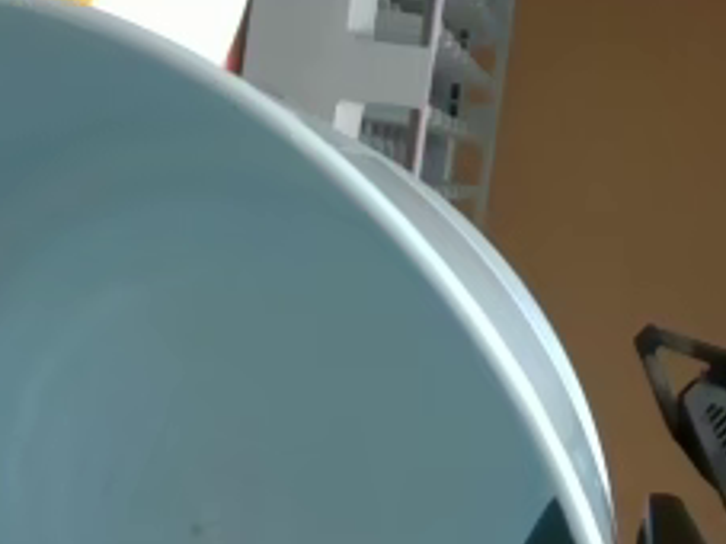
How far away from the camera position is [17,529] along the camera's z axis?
6.10 inches

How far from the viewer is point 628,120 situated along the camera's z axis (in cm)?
105.4

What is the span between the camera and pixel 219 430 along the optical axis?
14.2cm

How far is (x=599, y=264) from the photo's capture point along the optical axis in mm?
1071

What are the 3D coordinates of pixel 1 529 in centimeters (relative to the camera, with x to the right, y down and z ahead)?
(-4.6, 3.3, 15.5)

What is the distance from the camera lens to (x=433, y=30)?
0.562 meters

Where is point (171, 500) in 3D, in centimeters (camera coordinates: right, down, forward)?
(-2.4, 2.9, 14.9)

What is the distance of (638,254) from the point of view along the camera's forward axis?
106.1cm

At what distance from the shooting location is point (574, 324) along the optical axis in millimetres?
1081

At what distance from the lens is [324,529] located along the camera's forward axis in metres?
0.139

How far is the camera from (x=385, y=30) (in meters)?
0.566
